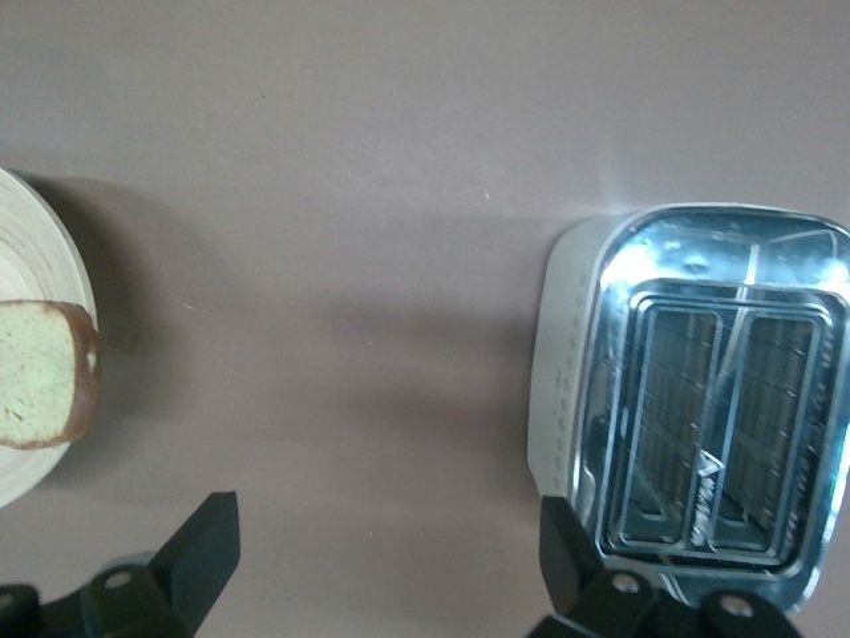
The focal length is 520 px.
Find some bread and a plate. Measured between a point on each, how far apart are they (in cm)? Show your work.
Bread: at (48, 338), depth ≈ 43.4 cm
Plate: at (43, 266), depth ≈ 45.5 cm
Offset across the image ≈ 6.7 cm
Depth offset = 45.5 − 43.4 = 2.1 cm
Total distance = √(offset across the image² + depth offset²) = √(6.7² + 2.1²) = 7.0 cm
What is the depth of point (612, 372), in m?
0.28
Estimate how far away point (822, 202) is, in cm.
44.2
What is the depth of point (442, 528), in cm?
49.9
